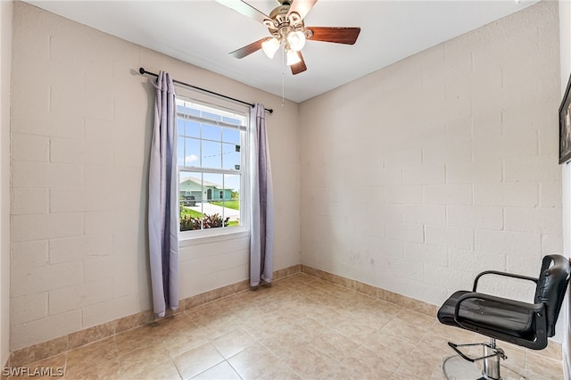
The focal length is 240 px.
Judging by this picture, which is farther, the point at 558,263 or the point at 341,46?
the point at 341,46

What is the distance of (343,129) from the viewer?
3189 millimetres

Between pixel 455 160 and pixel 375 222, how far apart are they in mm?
1049

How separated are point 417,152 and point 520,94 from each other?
2.82 feet

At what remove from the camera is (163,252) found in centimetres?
236

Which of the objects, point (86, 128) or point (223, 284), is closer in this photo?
point (86, 128)

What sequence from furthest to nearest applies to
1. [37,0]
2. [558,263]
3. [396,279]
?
[396,279]
[37,0]
[558,263]

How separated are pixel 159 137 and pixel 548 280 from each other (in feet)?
9.81

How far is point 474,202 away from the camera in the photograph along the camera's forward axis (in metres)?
2.12

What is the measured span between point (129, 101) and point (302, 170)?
2370 millimetres

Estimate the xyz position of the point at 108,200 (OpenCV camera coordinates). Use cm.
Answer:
(-157, 9, 209)

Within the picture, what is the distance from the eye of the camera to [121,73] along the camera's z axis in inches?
86.2

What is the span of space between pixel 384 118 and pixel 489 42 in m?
1.04

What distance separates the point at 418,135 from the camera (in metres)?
2.47

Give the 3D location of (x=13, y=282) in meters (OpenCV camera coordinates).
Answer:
(-1.96, 0.66, 1.70)

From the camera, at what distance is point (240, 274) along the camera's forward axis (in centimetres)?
303

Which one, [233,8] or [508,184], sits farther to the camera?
[508,184]

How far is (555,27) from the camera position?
5.82 feet

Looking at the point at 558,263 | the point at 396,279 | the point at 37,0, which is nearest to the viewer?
the point at 558,263

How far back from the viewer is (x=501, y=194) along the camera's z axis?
198 cm

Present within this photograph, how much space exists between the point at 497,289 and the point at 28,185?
3.83 meters

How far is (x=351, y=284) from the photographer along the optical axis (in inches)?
120

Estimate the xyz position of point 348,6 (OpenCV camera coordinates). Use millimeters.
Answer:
(488, -1423, 1834)
